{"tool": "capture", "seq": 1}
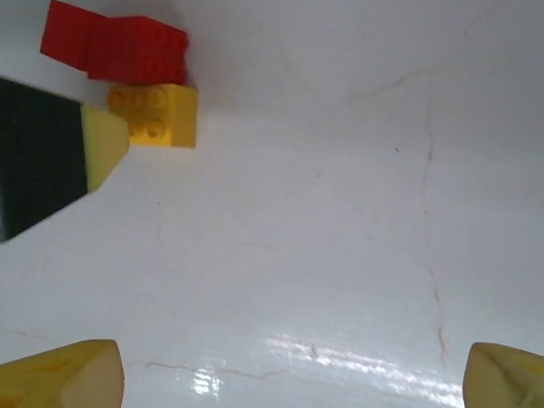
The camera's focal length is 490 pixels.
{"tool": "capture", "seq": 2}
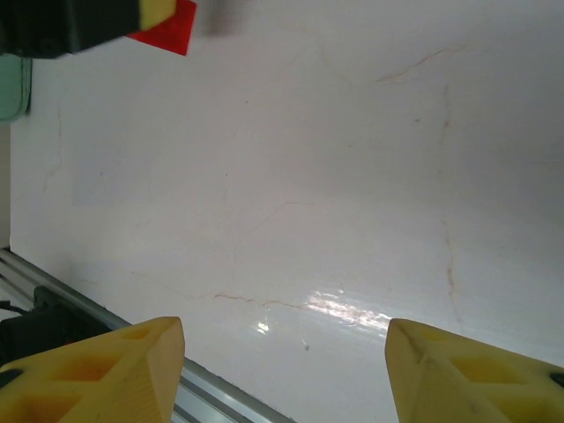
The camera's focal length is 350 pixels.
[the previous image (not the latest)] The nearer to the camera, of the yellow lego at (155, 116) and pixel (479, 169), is pixel (479, 169).
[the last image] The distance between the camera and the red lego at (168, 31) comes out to 213 mm.
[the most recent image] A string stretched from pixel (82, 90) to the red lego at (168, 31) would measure 249 mm.
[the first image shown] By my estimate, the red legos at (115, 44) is 248 mm from the camera.
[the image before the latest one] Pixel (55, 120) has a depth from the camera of 178 mm.
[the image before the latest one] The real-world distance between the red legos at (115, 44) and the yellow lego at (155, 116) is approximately 42 mm.
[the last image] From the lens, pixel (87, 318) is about 400 mm away.
